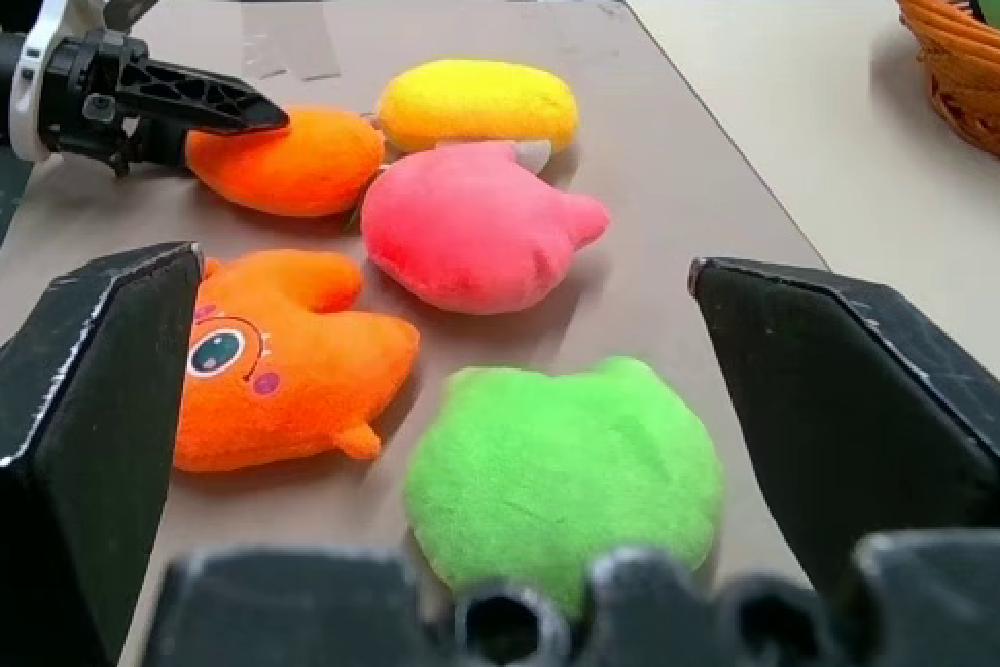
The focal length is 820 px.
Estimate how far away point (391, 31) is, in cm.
56.1
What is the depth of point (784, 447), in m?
0.085
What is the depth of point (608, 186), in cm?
44.4
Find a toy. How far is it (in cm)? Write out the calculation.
Position in the image: (289, 161)
Edges: (184, 163), (381, 163)
Apparent size = 381 − 184 = 197 px
Physical size ≈ 9.5 cm
Distance = focal length × physical size ÷ apparent size = 820 × 9.5 ÷ 197 = 39.5 cm
